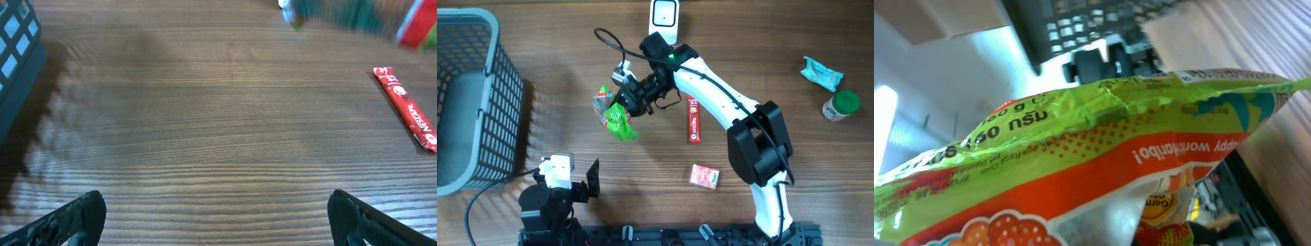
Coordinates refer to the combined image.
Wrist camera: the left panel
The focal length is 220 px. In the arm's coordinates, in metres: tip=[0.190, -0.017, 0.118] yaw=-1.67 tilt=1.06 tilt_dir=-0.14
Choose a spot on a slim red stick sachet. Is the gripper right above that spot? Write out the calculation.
Slim red stick sachet: pixel (406, 109)
Spot straight below the gripper: (204, 241)
Offset right in the picture ~ 0.282 m
Offset up in the picture ~ 0.173 m
Picture right, in the arm's axes = (cos(yaw), sin(yaw)) = (cos(-1.67), sin(-1.67)) = (-0.099, -0.995)
Picture up, in the arm's axes = (-sin(yaw), cos(yaw)) = (0.995, -0.099)
Move = offset right * picture right + offset up * picture up = 0.282 * (-0.099, -0.995) + 0.173 * (0.995, -0.099) = (0.144, -0.298) m
Goal = tip + move = (0.190, -0.017) + (0.144, -0.298) = (0.334, -0.315) m
Length of the move = sqrt(0.144**2 + (-0.298)**2) = 0.331 m
Lined up (within 0.02 m)? 0.331 >= 0.02, so no
